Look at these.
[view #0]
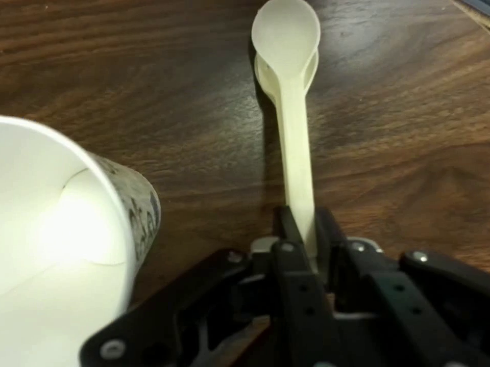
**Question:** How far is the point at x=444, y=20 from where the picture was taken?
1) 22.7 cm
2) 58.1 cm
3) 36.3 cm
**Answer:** 1) 22.7 cm

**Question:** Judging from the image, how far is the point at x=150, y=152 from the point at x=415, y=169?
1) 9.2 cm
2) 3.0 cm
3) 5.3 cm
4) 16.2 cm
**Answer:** 4) 16.2 cm

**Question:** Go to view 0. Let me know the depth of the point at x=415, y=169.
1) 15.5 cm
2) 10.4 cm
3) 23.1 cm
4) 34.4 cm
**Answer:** 3) 23.1 cm

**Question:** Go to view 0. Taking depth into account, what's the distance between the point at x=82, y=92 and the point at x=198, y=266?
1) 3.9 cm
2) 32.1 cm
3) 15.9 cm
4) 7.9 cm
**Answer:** 3) 15.9 cm

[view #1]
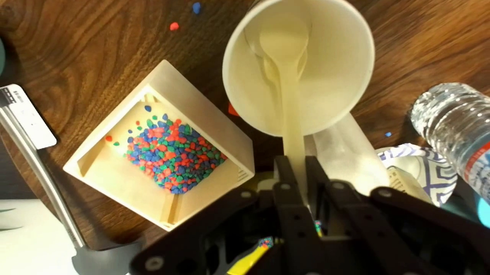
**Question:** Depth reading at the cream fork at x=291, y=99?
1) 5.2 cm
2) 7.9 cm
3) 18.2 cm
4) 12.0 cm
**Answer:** 3) 18.2 cm

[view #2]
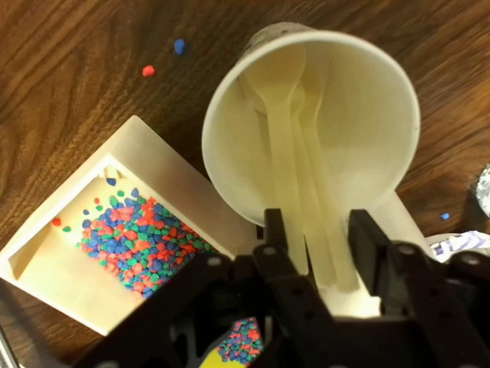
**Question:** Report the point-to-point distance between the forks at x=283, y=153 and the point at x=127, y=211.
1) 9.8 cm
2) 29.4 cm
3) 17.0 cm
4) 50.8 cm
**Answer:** 3) 17.0 cm

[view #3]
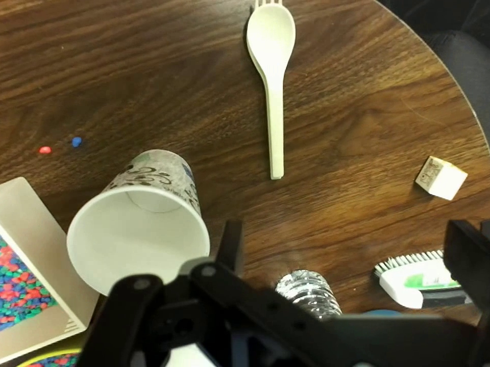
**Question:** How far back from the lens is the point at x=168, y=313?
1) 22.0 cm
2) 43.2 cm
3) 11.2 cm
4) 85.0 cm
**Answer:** 3) 11.2 cm

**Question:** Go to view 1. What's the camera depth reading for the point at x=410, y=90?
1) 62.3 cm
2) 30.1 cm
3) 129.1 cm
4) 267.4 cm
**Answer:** 2) 30.1 cm

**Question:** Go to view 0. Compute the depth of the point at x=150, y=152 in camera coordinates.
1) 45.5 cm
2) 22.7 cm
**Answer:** 2) 22.7 cm

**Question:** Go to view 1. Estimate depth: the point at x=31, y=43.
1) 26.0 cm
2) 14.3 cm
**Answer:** 1) 26.0 cm

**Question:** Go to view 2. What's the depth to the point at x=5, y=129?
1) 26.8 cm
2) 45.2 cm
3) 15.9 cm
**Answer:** 1) 26.8 cm

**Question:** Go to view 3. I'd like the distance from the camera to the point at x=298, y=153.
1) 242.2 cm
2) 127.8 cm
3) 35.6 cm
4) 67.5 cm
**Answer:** 3) 35.6 cm

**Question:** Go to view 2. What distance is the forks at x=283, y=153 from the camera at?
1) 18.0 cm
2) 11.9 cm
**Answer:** 1) 18.0 cm

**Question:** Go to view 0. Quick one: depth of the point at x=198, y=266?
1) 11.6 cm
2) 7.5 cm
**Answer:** 1) 11.6 cm

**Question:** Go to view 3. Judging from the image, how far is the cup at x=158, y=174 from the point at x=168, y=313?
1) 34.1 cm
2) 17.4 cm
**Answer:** 2) 17.4 cm

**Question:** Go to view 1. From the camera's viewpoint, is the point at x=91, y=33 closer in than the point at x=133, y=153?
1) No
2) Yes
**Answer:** 2) Yes

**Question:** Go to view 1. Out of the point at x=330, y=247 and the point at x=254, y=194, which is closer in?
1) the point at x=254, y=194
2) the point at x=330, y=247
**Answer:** 2) the point at x=330, y=247

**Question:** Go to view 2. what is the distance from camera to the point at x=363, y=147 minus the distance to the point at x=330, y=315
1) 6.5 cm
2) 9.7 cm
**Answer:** 2) 9.7 cm

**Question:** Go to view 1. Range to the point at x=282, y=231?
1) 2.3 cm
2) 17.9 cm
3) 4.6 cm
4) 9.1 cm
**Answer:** 4) 9.1 cm

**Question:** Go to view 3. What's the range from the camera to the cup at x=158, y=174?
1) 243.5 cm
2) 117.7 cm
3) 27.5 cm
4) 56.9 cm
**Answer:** 3) 27.5 cm

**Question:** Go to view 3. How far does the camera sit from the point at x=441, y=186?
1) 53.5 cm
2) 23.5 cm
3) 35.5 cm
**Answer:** 3) 35.5 cm

